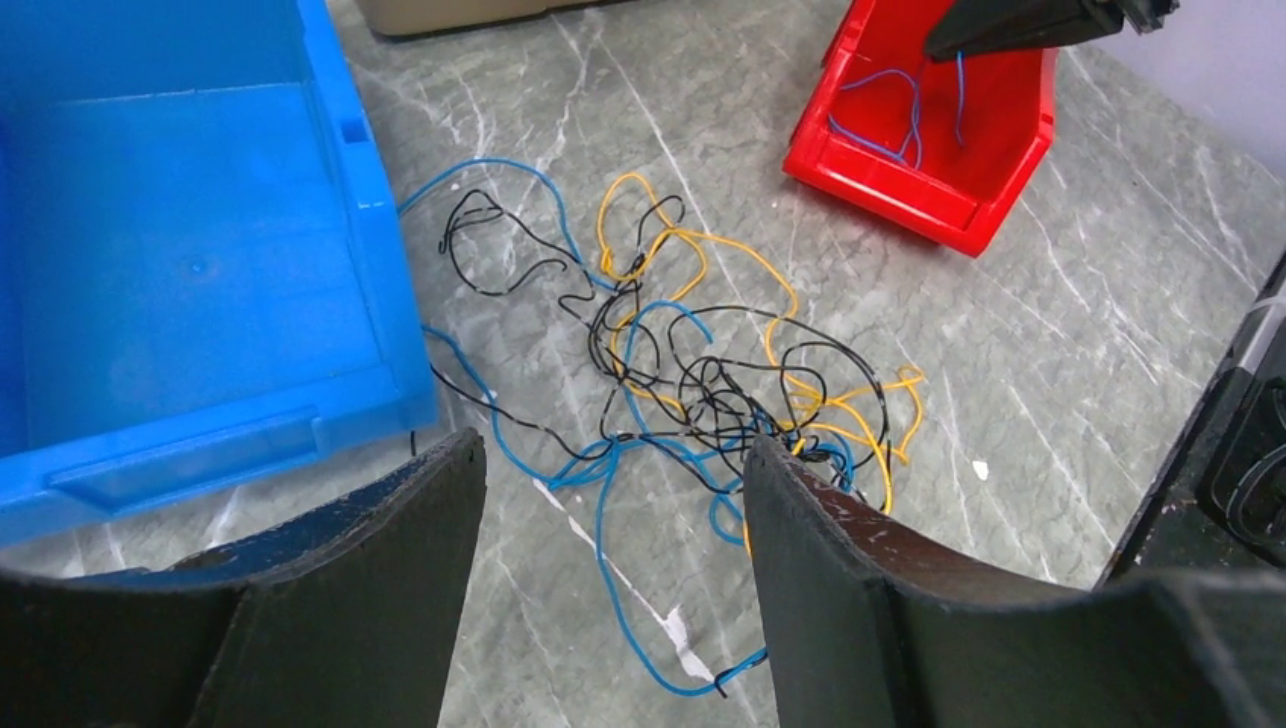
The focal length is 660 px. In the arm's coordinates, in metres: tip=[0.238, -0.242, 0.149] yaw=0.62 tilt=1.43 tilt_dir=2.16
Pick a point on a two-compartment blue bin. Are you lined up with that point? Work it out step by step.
Two-compartment blue bin: at (197, 258)
Going straight down, the gripper lands at: (558, 580)
Error right in the picture ≈ -0.172 m
Error up in the picture ≈ 0.127 m
Picture right, in the arm's axes = (cos(yaw), sin(yaw)) = (cos(0.62), sin(0.62)) = (0.814, 0.581)
Picture up, in the arm's axes = (-sin(yaw), cos(yaw)) = (-0.581, 0.814)
Move = error right × picture right + error up × picture up = -0.172 × (0.814, 0.581) + 0.127 × (-0.581, 0.814) = (-0.214, 0.003) m
Target = tip + move = (0.238, -0.242) + (-0.214, 0.003) = (0.024, -0.239) m
Distance to move = √((-0.214)² + 0.003²) = 0.214 m
Lined up (within 0.02 m)? 0.214 ≥ 0.02, so no
